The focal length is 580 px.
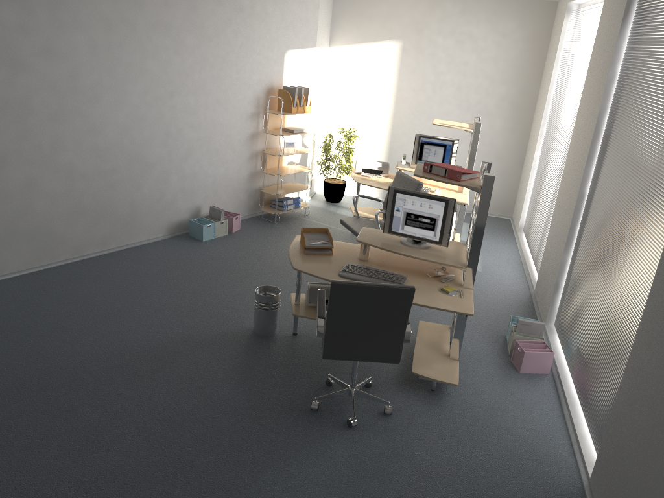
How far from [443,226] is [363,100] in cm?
465

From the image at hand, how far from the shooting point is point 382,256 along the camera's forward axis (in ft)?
15.0

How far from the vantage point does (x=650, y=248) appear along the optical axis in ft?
10.6

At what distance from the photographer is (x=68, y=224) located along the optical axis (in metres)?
5.57

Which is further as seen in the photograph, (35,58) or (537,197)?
(537,197)

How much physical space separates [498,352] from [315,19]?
489cm

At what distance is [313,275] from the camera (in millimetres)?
4119

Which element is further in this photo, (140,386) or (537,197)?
(537,197)

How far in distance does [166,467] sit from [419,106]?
6432 mm

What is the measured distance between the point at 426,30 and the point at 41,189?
212 inches

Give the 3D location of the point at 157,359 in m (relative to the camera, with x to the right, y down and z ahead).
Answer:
(-1.28, 0.81, 4.23)

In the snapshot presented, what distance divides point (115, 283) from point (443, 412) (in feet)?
10.5

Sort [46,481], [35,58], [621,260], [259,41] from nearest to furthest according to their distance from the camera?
[46,481] < [621,260] < [35,58] < [259,41]

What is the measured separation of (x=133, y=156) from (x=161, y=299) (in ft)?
5.53

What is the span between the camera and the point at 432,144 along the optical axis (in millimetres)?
6858

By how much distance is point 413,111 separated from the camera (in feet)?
27.4

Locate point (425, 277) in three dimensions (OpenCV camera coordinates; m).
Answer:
(0.69, 0.21, 4.26)

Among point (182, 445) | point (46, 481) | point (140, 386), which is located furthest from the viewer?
point (140, 386)

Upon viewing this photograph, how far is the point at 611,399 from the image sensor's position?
3.44m

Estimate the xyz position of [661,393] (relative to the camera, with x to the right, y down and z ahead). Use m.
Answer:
(1.51, 0.66, 2.63)

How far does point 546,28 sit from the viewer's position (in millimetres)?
7642

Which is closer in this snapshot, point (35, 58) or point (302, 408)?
point (302, 408)

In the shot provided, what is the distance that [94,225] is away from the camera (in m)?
5.79
